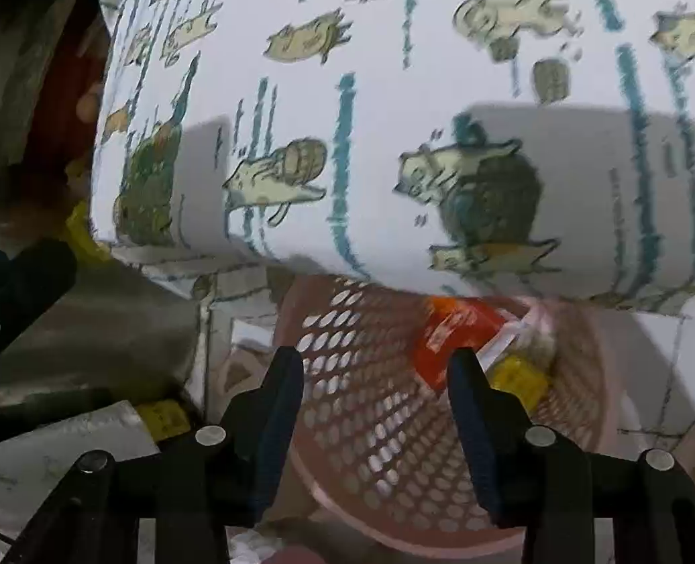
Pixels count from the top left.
distance camera to the spot at pixel (351, 425) (cm) ... 35.9
distance camera to the spot at pixel (589, 446) (cm) ... 21.5
distance camera to the spot at pixel (349, 504) (cm) ... 28.7
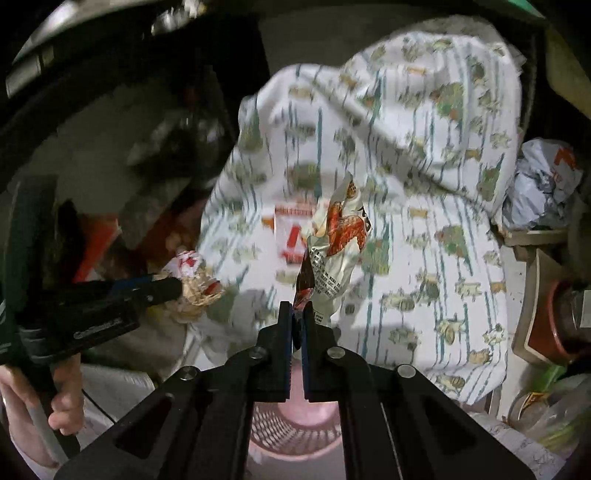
distance camera to the spot at pixel (272, 383) (cm) ... 7.0
distance camera to the spot at pixel (379, 280) (cm) ... 32.2
distance camera to the spot at pixel (387, 253) (cm) ... 34.9
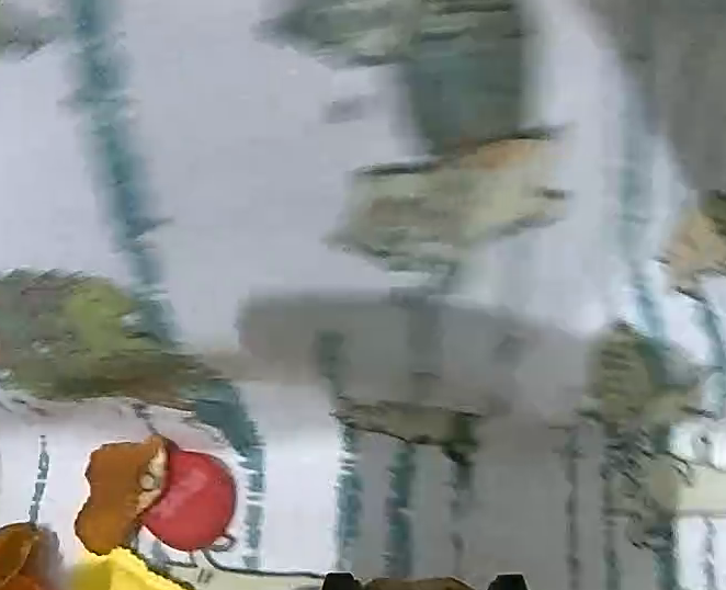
distance camera to the spot at pixel (490, 27) (cm) ... 9.1
distance camera to the spot at pixel (354, 441) (cm) ... 19.7
distance camera to the spot at pixel (454, 303) (cm) ... 10.8
